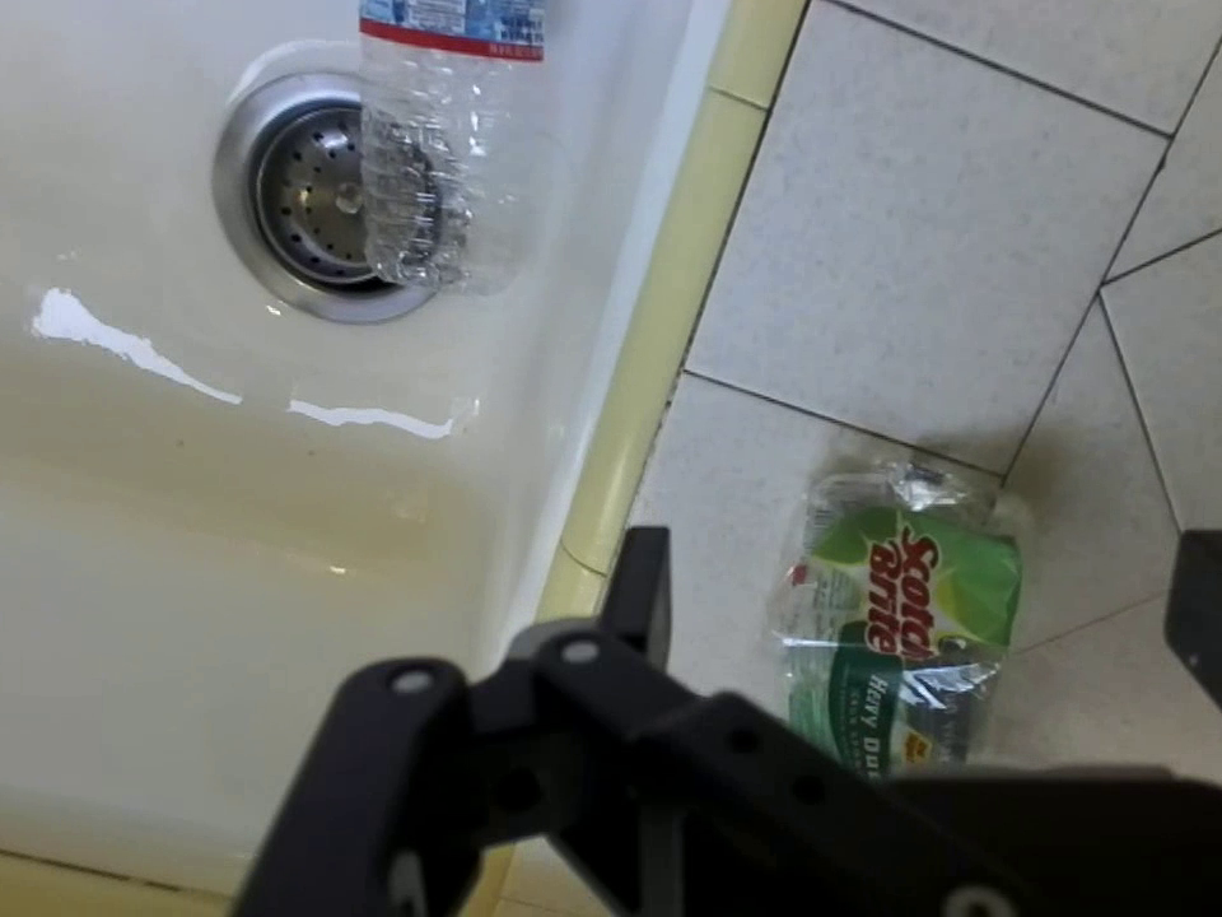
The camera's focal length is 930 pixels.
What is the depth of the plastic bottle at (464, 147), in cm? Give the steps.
Real span ≈ 8.0 cm
Endpoints: (364, 147), (542, 147)
Apparent span = 542 − 364 = 178 px
Distance from the camera = focal length × real span / apparent span = 930 × 8.0 / 178 = 41.8 cm
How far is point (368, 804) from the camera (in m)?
0.088
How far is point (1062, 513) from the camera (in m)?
0.298
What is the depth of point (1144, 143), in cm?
26.0
